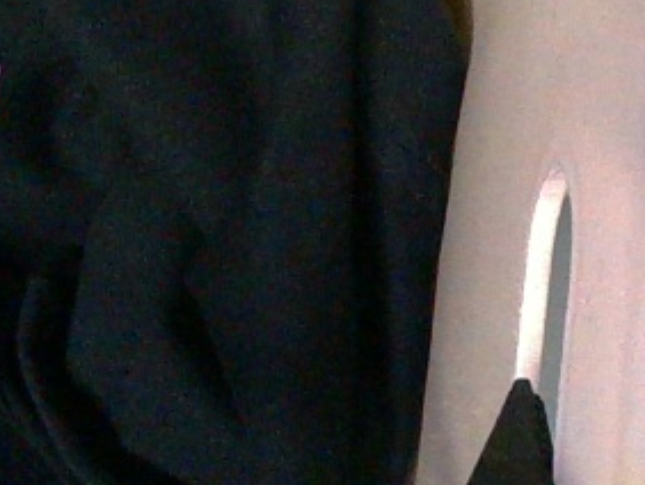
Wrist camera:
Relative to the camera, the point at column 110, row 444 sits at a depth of 221 mm.
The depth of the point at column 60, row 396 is 225 mm.
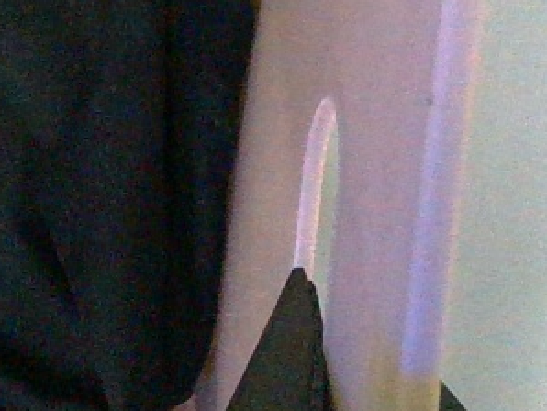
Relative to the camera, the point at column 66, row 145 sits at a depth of 189 mm.
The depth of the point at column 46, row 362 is 202 mm.
